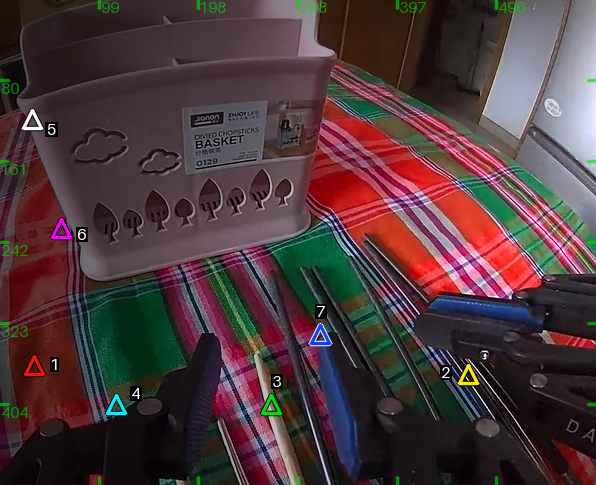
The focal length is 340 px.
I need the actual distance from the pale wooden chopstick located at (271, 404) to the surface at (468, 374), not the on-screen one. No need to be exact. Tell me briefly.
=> Just about 106 mm.
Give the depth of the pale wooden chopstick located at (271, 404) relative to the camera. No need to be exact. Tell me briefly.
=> Somewhere near 131 mm.
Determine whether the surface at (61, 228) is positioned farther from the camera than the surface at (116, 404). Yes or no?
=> yes
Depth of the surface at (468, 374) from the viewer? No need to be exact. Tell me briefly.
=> 153 mm or so.
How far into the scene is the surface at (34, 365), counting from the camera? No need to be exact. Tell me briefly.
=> Approximately 119 mm.
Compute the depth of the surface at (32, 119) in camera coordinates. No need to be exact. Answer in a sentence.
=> It's 97 mm away.
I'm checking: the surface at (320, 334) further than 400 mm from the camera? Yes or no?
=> no
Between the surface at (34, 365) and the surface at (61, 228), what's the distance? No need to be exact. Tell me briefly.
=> 102 mm
